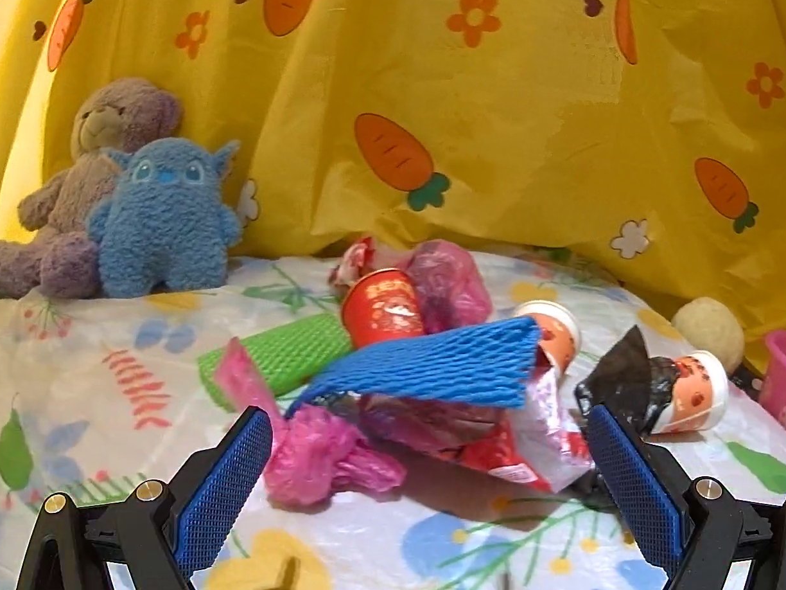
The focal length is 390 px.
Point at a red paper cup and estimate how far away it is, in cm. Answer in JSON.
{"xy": [379, 307], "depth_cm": 30.7}
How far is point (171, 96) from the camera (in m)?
0.458
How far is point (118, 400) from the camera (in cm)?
22.2
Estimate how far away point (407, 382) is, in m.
0.178
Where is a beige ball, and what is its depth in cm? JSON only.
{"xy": [711, 328], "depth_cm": 47.4}
